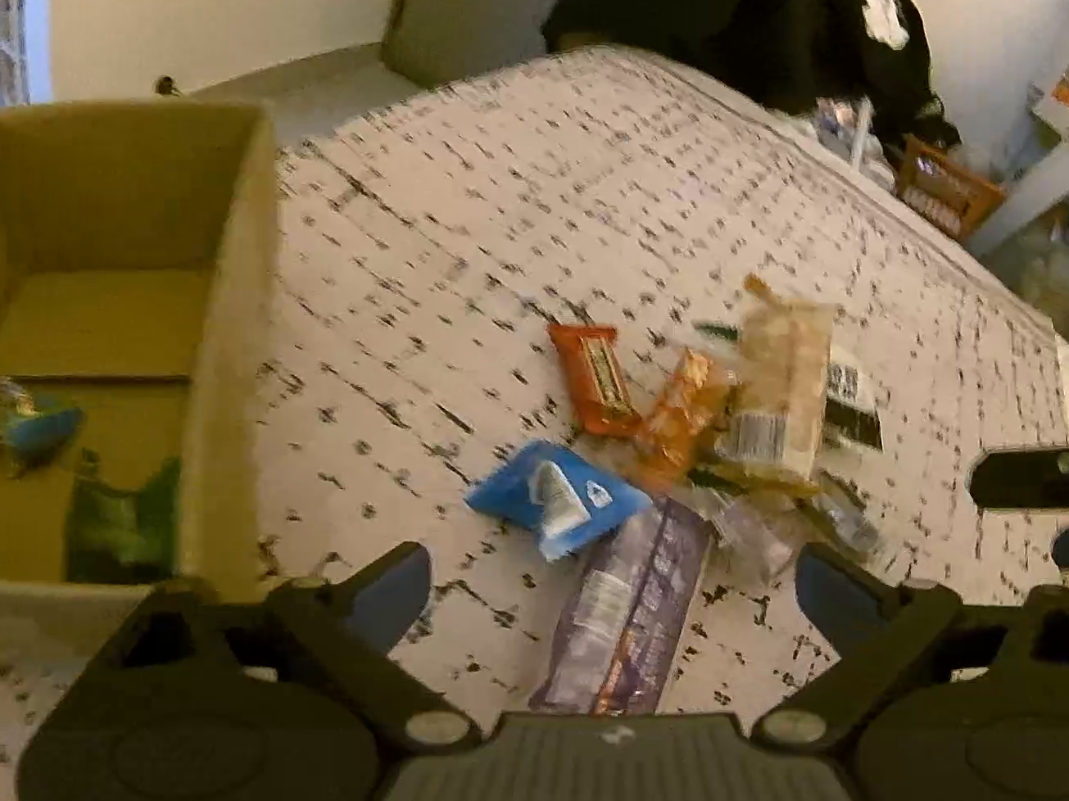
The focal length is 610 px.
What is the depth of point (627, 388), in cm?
29.8
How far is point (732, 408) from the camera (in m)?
0.245
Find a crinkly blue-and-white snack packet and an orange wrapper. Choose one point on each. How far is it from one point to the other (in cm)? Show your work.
Crinkly blue-and-white snack packet: pixel (547, 491), depth ≈ 21.7 cm
Orange wrapper: pixel (592, 373), depth ≈ 27.8 cm
Offset across the image ≈ 4.8 cm
Depth offset = 27.8 - 21.7 = 6.1 cm
Distance = sqrt(offset across the image^2 + depth offset^2) = sqrt(4.8^2 + 6.1^2) = 7.8 cm
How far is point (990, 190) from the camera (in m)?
0.567
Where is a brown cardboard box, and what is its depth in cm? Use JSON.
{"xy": [120, 228], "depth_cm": 20.1}
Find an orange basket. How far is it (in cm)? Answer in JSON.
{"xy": [943, 192], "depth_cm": 61.1}
